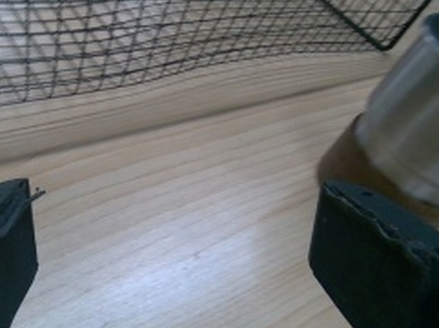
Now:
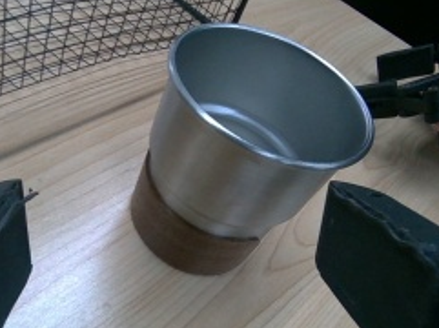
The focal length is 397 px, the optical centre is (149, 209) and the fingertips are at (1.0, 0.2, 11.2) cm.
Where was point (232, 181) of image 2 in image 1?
out of view
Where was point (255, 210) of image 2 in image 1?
out of view
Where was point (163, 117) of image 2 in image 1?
[407, 76]
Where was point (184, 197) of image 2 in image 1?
[401, 156]
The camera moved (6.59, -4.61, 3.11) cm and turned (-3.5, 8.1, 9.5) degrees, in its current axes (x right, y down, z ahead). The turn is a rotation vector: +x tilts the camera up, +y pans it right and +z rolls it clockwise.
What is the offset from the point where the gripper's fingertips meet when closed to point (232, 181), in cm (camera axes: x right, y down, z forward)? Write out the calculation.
In image 1: out of view, so can't triangulate
Depth by eye ≈ 13.3 cm
Right of the camera = (x - centre x) · depth / focal length = (232 - 149) · 13.3 / 397 = 2.8 cm
Down from the camera = (y - centre y) · depth / focal length = (181 - 209) · 13.3 / 397 = -0.9 cm
Offset = (right, down, depth) - fingertips = (2.8, -0.9, 13.3) - (1.0, 0.2, 11.2) = (1.8, -1.1, 2.1) cm
Between the fingers? no
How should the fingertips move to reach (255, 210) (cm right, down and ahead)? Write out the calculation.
In image 1: out of view, so can't triangulate
Depth by eye ≈ 14.3 cm
Right of the camera = (x - centre x) · depth / focal length = (255 - 149) · 14.3 / 397 = 3.8 cm
Down from the camera = (y - centre y) · depth / focal length = (210 - 209) · 14.3 / 397 = 0.0 cm
Offset = (right, down, depth) - fingertips = (3.8, 0.0, 14.3) - (1.0, 0.2, 11.2) = (2.8, -0.2, 3.1) cm
Between the fingers? no
